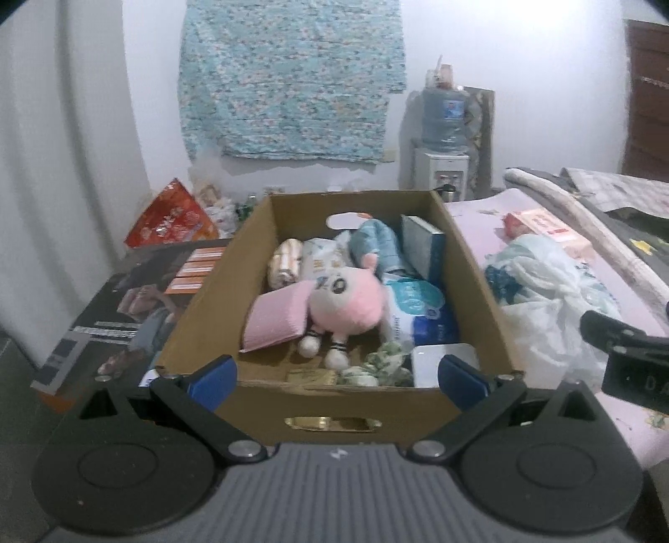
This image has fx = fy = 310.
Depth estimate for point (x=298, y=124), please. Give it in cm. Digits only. 163.8
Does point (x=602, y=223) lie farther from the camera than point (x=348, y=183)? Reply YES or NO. NO
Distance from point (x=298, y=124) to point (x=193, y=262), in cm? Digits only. 130.8
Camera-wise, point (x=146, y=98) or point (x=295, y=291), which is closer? point (x=295, y=291)
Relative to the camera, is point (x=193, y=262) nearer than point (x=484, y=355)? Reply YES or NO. NO
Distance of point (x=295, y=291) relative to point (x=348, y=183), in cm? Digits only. 166.3
